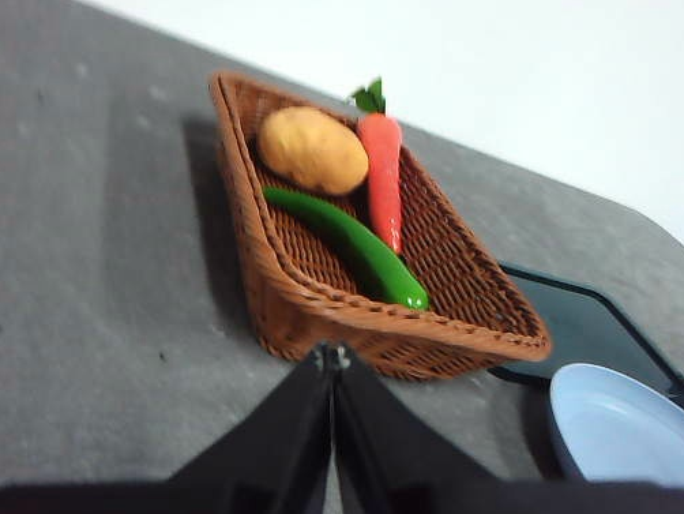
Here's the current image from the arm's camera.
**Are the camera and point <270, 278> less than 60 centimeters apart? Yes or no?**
Yes

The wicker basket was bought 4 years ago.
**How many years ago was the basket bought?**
4 years ago

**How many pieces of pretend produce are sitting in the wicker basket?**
Three

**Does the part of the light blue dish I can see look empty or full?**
Empty

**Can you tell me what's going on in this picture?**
A wicker basket holding a yellowish potato, a reddish-orange carrot and a long green pepper sits on a grey surface, with a light blue dish and a dark tray nearby and a dark gripper in the foreground.

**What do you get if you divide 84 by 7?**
12

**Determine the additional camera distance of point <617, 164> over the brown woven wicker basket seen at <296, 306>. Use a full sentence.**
Behind the brown woven wicker basket seen at <296, 306>, at a greater camera distance, sits point <617, 164>, by 79.6 centimeters.

